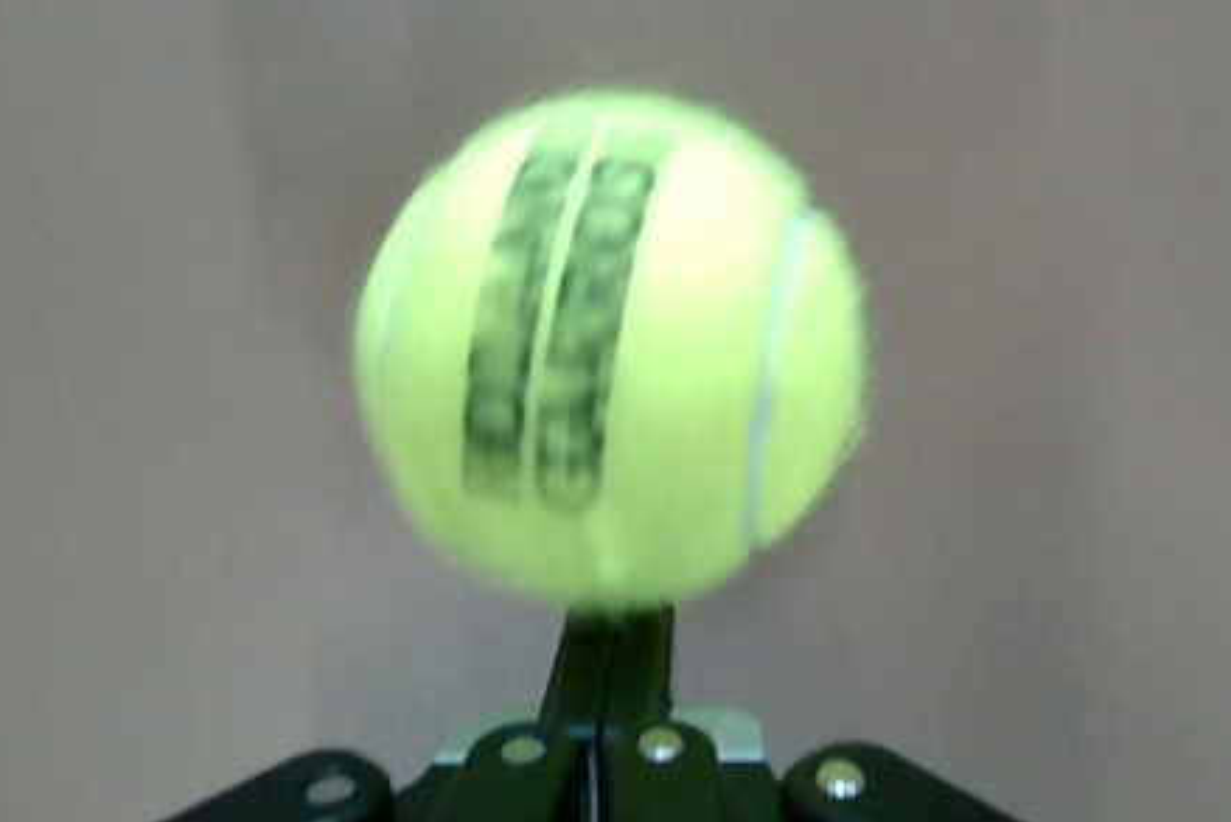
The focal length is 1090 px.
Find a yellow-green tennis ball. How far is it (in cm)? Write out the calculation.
Location: (615, 360)
Edge pixels: (432, 177), (787, 532)
Size in the image = sqrt((787 - 432)**2 + (532 - 177)**2) = 502 px
Actual size ~ 6.2 cm
Distance from the camera = focal length * actual size / size in the image = 1090 * 6.2 / 502 = 13.5 cm
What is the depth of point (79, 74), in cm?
16.8
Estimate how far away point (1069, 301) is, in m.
0.189
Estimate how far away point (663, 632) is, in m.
0.150
